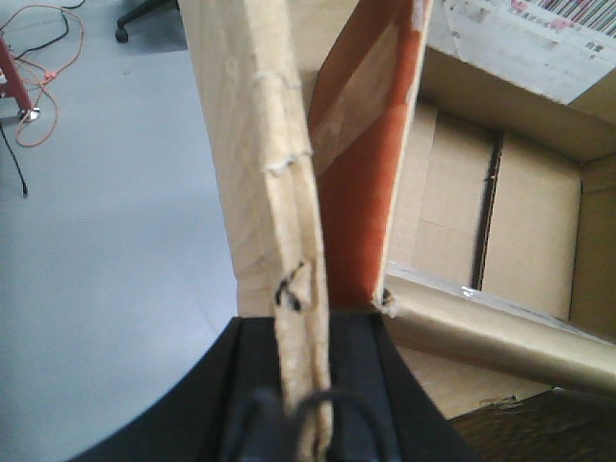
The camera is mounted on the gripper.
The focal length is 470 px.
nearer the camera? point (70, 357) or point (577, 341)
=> point (577, 341)
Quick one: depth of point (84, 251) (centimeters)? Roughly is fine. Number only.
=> 106
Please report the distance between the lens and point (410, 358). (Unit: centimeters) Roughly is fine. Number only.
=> 29
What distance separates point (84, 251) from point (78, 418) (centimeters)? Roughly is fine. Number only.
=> 35
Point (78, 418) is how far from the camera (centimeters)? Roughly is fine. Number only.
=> 100
